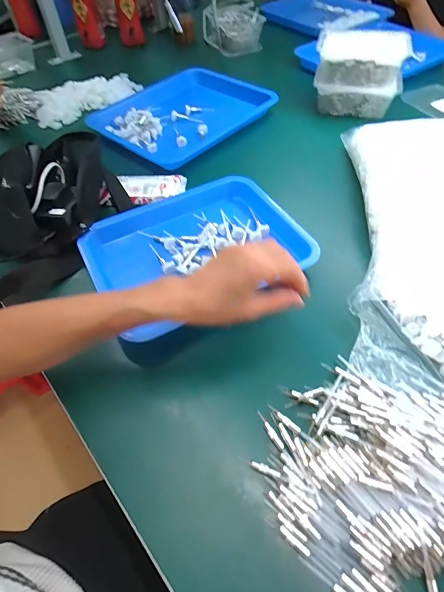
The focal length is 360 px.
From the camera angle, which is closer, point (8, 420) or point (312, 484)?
point (312, 484)

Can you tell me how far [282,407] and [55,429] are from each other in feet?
3.113

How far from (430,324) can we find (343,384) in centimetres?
13.4

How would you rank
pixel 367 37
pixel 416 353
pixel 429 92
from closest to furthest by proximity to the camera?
pixel 416 353 < pixel 367 37 < pixel 429 92

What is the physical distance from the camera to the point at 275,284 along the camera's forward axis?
0.348m

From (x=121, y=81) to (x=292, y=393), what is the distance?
0.840 metres

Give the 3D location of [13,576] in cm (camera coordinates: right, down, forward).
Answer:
(-20.8, 28.0, 36.0)

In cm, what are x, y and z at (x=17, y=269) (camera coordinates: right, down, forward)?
(-27.9, -3.6, 49.3)

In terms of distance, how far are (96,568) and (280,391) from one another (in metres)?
0.349

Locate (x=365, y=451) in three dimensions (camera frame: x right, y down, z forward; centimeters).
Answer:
(13.1, 14.3, 33.1)

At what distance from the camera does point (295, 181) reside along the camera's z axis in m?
0.729

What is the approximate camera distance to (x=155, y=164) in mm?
639

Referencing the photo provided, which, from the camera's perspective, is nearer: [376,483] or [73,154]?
[376,483]

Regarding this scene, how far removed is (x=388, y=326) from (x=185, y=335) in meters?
0.242

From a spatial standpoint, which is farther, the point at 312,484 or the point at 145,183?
the point at 145,183

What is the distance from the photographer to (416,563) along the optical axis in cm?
28.6

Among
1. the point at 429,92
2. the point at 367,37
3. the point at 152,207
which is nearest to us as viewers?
the point at 152,207

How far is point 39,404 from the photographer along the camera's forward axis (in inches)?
43.04

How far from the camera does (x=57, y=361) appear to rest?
14.11 inches

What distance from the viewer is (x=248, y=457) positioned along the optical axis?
1.125 ft

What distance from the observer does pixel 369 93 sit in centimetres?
71.2

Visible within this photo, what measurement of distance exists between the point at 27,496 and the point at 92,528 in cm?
71.7

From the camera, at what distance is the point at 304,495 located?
1.043 ft
